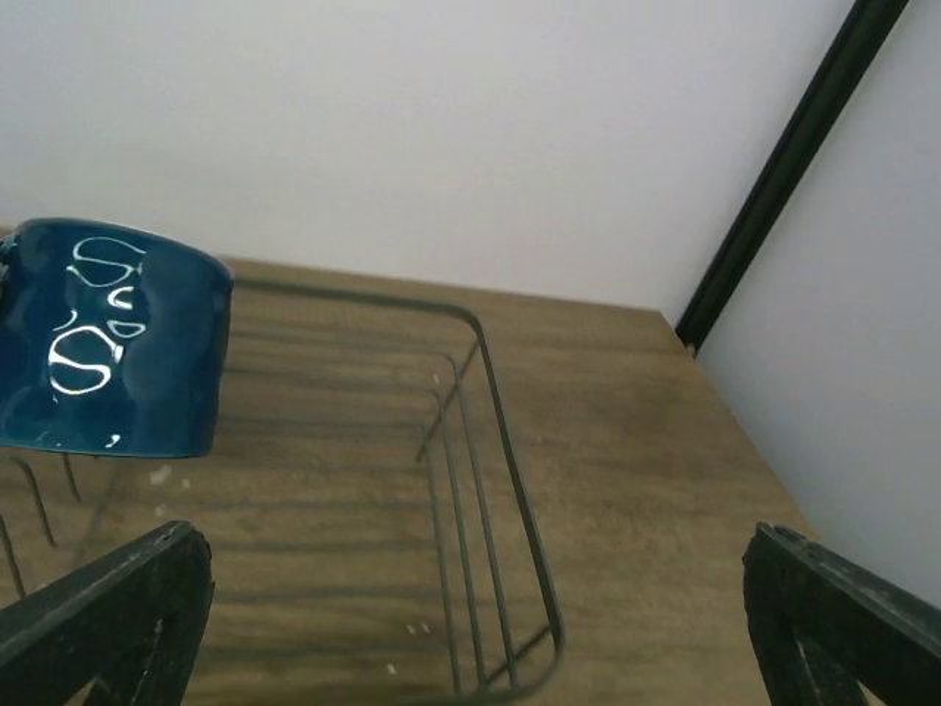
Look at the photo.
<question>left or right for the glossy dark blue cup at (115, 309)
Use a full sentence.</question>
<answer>With respect to the fingers, the glossy dark blue cup at (115, 309) is located on the left.</answer>
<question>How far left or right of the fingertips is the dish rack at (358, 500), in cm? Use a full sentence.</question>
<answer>The side offset from the fingertips to the dish rack at (358, 500) works out to 7.9 centimetres left.</answer>
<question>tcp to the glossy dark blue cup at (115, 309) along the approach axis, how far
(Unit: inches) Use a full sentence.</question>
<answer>Moving straight along its axis, the tool tip reaches the level of the glossy dark blue cup at (115, 309) after 5.2 inches.</answer>
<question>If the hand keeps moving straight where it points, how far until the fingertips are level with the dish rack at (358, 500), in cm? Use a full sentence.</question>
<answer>Looking down the gripper's axis, the fingertips are behind the dish rack at (358, 500) by 23.5 centimetres.</answer>
